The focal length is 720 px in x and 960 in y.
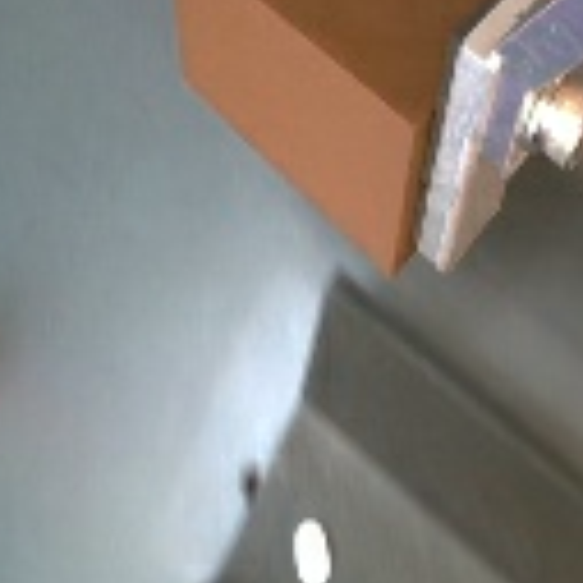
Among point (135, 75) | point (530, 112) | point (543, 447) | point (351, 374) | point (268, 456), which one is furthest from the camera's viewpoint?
point (135, 75)

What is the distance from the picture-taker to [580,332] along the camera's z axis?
0.706 ft

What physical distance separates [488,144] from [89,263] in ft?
0.554

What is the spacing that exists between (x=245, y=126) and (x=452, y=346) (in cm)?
9.8

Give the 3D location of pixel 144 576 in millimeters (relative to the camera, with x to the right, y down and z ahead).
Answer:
(-47, 69, 235)

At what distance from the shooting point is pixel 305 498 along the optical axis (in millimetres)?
220

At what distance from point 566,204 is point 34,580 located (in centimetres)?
19.5

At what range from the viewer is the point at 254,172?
0.793 ft

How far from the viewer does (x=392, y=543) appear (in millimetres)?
213

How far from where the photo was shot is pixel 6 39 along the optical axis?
268mm

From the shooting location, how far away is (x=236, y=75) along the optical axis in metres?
0.150

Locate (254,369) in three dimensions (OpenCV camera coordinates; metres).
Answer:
(-0.012, 0.019, 0.234)

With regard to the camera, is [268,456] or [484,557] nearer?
[484,557]

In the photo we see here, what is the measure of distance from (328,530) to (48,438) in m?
0.100

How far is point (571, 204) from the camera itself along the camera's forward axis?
0.720 ft

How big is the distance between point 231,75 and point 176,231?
0.099m

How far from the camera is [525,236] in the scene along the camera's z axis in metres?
0.221

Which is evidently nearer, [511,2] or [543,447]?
[511,2]

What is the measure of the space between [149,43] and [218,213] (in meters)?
0.055

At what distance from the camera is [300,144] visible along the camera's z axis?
0.144 meters

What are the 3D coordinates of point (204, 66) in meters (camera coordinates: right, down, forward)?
(-0.019, -0.038, 0.158)

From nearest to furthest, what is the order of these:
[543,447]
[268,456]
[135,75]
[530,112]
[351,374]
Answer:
1. [530,112]
2. [543,447]
3. [351,374]
4. [268,456]
5. [135,75]

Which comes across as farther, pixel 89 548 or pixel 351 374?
pixel 89 548
